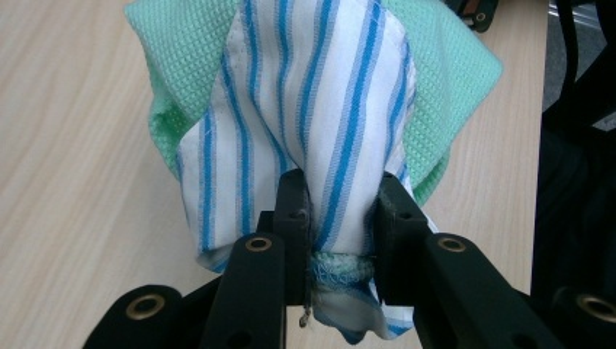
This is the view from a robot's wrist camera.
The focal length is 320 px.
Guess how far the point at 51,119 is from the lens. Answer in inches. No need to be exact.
9 in or so.
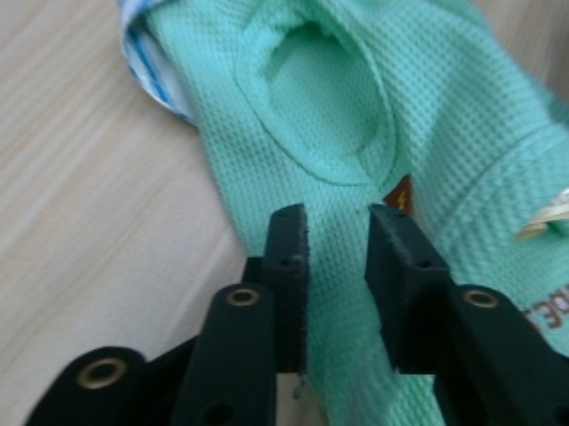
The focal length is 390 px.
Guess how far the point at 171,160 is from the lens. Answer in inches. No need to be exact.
6 in or so.
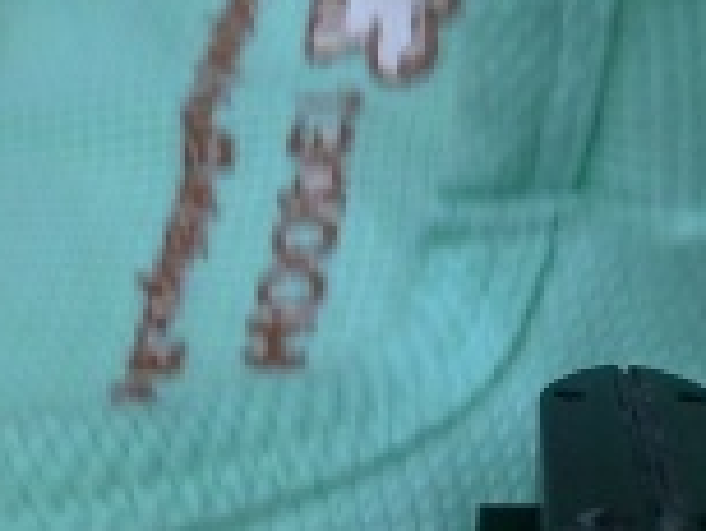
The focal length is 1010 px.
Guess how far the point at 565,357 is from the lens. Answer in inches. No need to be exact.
4 in or so.
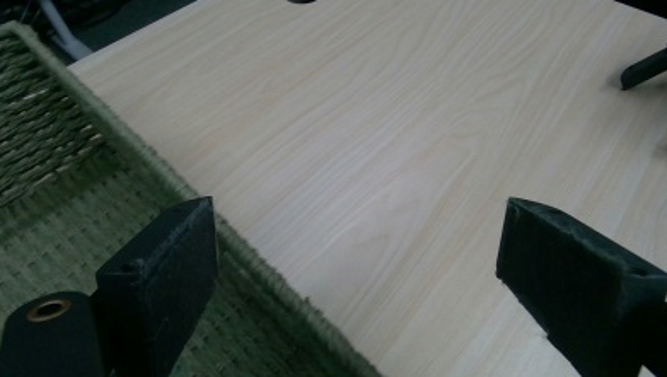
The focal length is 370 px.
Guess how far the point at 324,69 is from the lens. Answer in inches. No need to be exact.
15 in or so.
